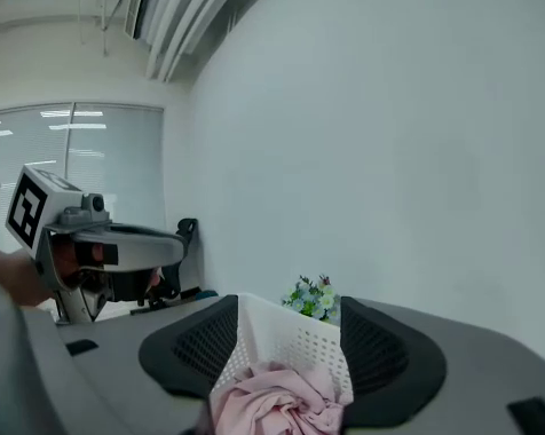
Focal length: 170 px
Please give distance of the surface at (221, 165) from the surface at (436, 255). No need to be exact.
Estimated: 1227 millimetres.

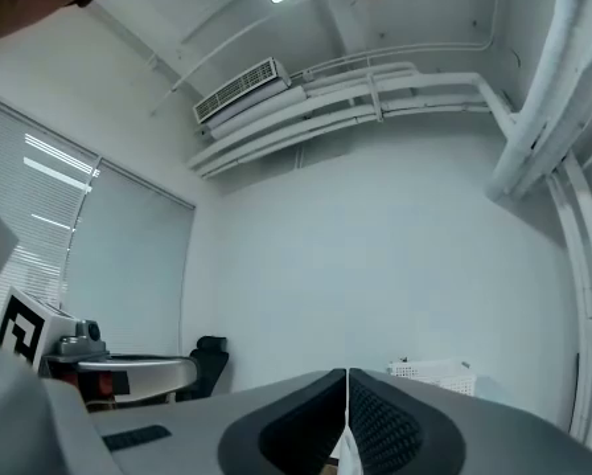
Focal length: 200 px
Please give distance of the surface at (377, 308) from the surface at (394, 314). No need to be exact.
Estimated: 123 millimetres.

